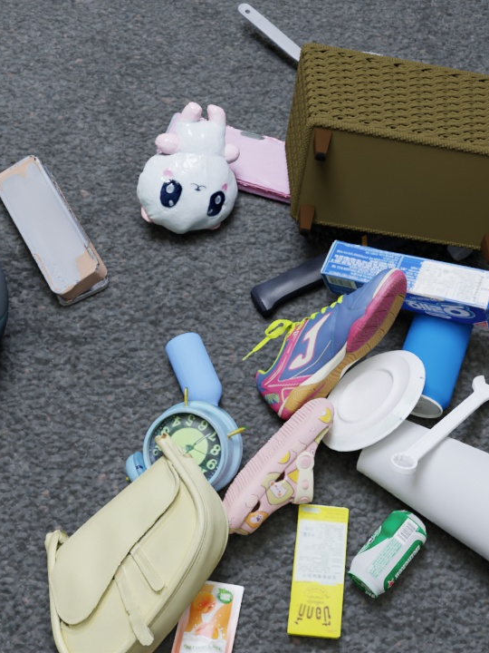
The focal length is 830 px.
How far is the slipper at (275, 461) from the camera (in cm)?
99.6
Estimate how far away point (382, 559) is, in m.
0.955
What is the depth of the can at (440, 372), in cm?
107.8
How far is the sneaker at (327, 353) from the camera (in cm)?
102.7
